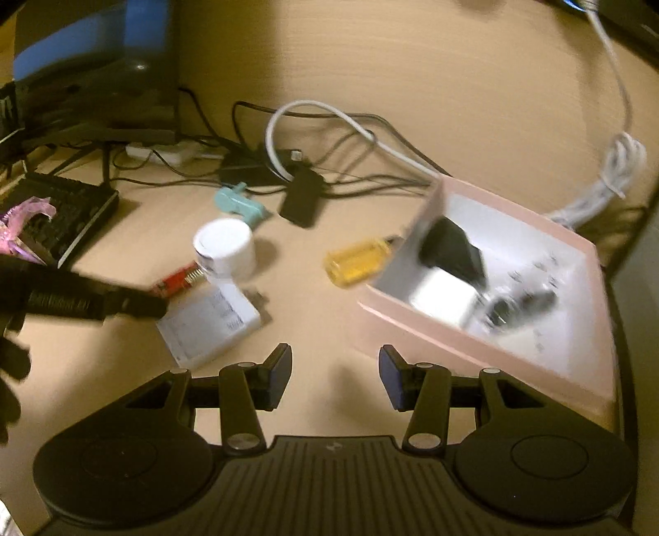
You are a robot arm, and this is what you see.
Q1. How far into the scene is the white block at x=445, y=297, counting from the camera? [cm]
A1. about 24 cm

Q2. What's the range from the camera to the black block at x=451, y=246? [cm]
A2. about 26 cm

Q3. what depth is the spot at pixel x=289, y=114 at
[cm]
A3. about 36 cm

Q4. For this image, determine the depth of the spot at pixel x=251, y=318. [cm]
A4. about 24 cm

Q5. Roughly how far is the white block at x=445, y=297 from the spot at pixel x=89, y=237 in the actual scene? [cm]
A5. about 43 cm

